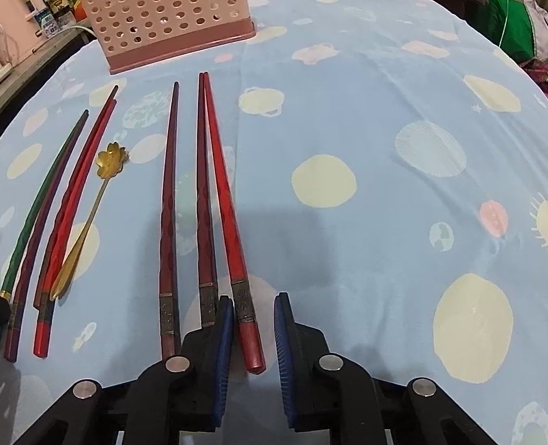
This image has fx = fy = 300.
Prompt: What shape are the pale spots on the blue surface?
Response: They are round or oval.

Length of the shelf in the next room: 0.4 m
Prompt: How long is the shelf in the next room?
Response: 0.4 m

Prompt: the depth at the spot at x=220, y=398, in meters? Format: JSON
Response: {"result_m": 0.07}

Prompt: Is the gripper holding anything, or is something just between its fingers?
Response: The end of a red chopstick lies between its dark fingers, though it isn't clear whether they are gripping it.

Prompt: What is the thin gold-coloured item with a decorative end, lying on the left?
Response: A small ornate gold utensil

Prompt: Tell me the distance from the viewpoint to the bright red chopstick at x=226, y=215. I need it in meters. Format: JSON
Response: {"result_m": 0.15}

